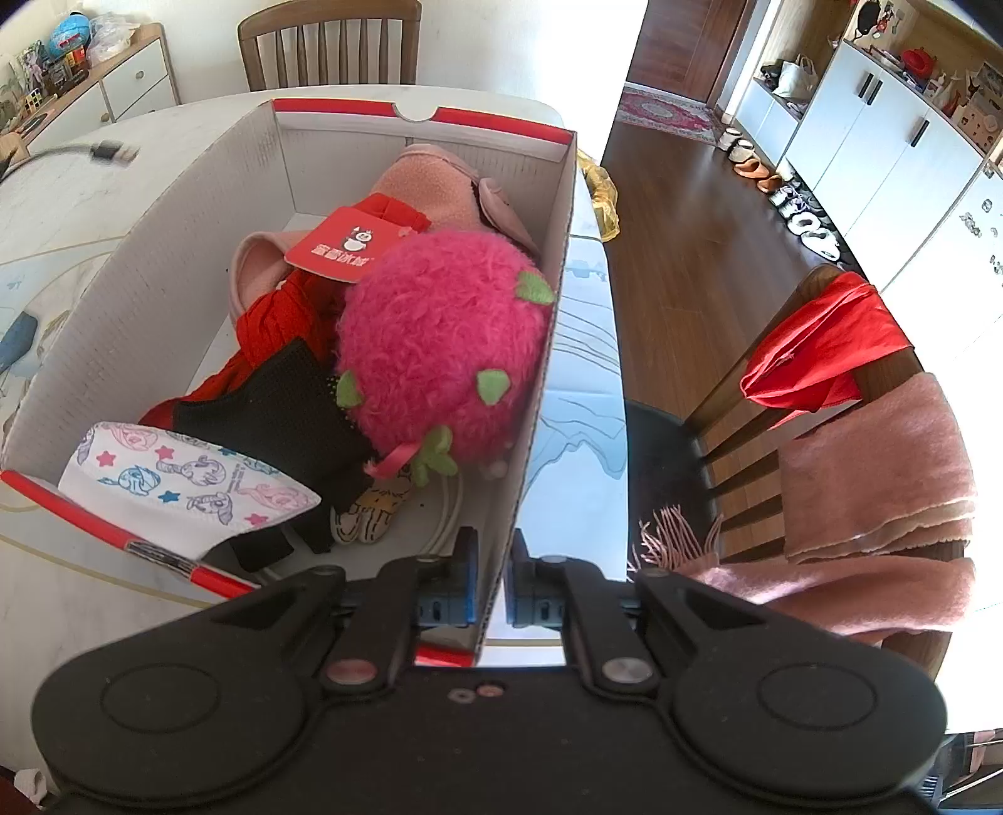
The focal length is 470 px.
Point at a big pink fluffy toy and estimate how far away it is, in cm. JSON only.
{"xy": [444, 329], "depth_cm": 14.7}
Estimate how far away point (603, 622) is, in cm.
7.2
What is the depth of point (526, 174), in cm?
26.4
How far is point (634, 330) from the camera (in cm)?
126.5
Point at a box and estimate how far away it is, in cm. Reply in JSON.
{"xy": [148, 329], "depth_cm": 19.9}
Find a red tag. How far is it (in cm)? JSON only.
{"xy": [350, 239], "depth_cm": 18.9}
